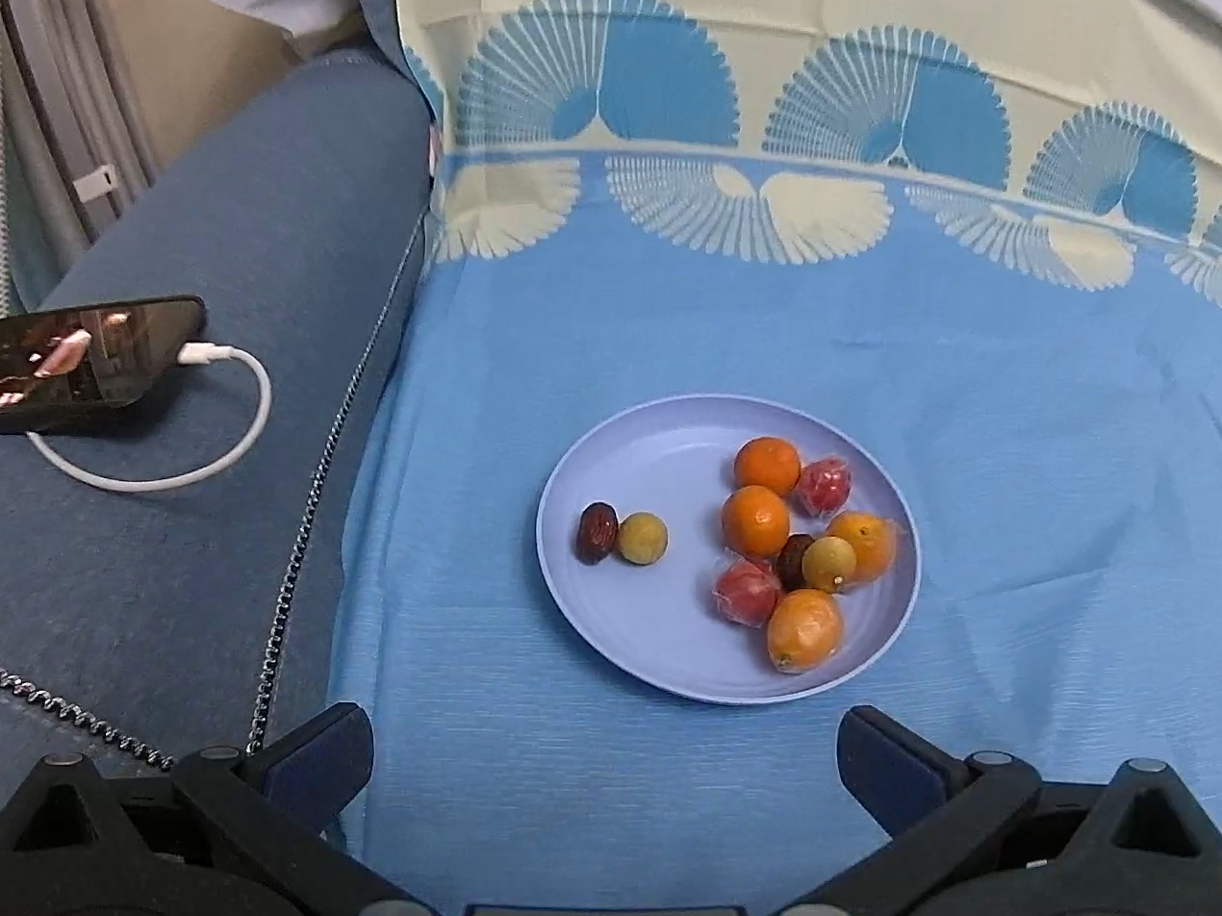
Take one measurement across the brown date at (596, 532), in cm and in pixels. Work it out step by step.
Real span ≈ 3.1 cm
Endpoints: (592, 563), (602, 502)
Span in the image = √((602 − 592)² + (563 − 502)²) = 62 px
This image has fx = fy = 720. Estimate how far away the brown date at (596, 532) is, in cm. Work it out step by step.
Distance from the camera = focal length × real span ÷ span in the image = 720 × 3.1 ÷ 62 = 36.0 cm
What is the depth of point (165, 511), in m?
0.23
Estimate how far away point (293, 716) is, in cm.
27.9
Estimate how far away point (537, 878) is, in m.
0.27
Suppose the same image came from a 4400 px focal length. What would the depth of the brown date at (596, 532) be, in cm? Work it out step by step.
Distance from the camera = focal length × real span ÷ span in the image = 4400 × 3.1 ÷ 62 = 220.0 cm
